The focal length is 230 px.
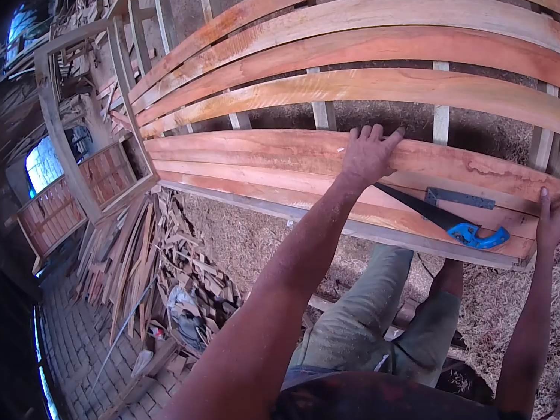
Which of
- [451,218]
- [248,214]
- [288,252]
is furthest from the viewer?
[248,214]

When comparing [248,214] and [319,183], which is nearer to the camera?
[319,183]

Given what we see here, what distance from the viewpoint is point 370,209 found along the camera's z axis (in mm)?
620

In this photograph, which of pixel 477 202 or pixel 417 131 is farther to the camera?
pixel 417 131

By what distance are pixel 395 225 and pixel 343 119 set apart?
494mm

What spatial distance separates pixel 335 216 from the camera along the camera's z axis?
1.208 feet

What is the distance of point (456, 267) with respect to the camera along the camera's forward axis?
612 mm

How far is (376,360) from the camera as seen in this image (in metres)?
0.426

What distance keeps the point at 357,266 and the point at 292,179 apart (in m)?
0.740

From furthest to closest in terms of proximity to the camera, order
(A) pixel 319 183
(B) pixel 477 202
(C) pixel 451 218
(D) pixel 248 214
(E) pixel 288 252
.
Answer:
(D) pixel 248 214
(A) pixel 319 183
(C) pixel 451 218
(B) pixel 477 202
(E) pixel 288 252

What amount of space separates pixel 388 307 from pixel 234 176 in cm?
70.3

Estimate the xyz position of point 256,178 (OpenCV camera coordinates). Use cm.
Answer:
(-8.3, -11.3, 81.2)

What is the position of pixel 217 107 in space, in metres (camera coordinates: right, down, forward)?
(-0.215, -0.341, 0.700)

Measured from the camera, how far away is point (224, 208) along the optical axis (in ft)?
5.012

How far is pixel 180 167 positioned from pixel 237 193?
1.328 ft

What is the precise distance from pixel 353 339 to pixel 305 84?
605 millimetres

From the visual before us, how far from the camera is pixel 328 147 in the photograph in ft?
1.761

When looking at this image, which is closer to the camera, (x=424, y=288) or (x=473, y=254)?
(x=473, y=254)

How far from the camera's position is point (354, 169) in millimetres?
429

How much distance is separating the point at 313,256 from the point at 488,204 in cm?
45.6

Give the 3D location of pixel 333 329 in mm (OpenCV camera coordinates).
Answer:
(117, 274, 466)

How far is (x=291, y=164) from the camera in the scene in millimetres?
691

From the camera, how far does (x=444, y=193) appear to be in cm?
44.9
